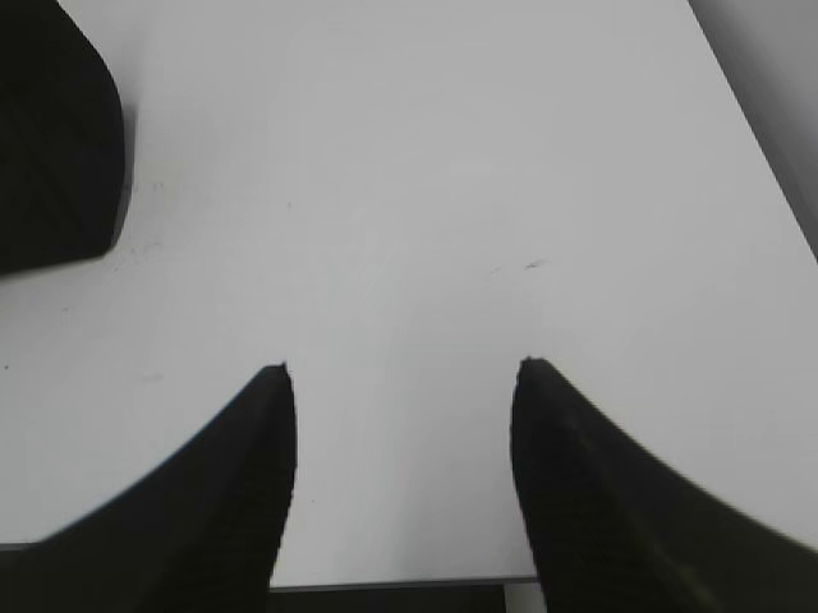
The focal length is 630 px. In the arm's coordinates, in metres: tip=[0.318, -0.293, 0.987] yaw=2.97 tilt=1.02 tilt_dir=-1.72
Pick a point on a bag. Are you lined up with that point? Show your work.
Bag: pixel (50, 129)
Going straight down, the gripper lands at: (421, 588)
Error right in the image ≈ -0.201 m
Error up in the image ≈ 0.230 m
Image right, in the arm's axes = (cos(yaw), sin(yaw)) = (cos(2.97), sin(2.97)) = (-0.985, 0.171)
Image up, in the arm's axes = (-sin(yaw), cos(yaw)) = (-0.171, -0.985)
Move = error right · image right + error up · image up = -0.201 · (-0.985, 0.171) + 0.230 · (-0.171, -0.985) = (0.159, -0.261) m
Goal = tip + move = (0.318, -0.293) + (0.159, -0.261) = (0.477, -0.554) m
Distance to move = √(0.159² + (-0.261)²) = 0.306 m
Lined up (within 0.02 m)? 0.306 ≥ 0.02, so no
